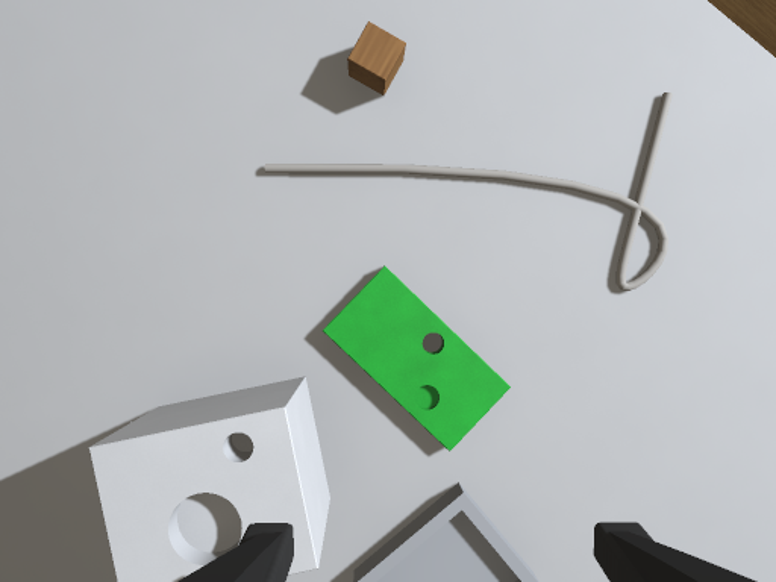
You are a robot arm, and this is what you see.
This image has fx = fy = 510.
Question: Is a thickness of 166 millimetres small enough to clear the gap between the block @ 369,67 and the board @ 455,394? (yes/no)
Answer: no

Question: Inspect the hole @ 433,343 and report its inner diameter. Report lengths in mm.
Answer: 12 millimetres

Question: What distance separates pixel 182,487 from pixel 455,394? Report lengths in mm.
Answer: 137 millimetres

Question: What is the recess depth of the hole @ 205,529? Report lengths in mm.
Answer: 10 millimetres

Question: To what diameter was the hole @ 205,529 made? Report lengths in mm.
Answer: 30 millimetres

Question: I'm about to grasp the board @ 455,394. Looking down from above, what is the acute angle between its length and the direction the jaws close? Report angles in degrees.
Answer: 44°

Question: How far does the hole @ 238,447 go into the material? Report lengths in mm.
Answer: 13 millimetres

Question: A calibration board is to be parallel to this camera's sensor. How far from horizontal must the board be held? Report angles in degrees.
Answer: 2°

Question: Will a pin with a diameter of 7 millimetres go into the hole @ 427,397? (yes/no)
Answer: yes

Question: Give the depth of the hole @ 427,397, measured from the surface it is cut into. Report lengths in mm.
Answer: 3 millimetres

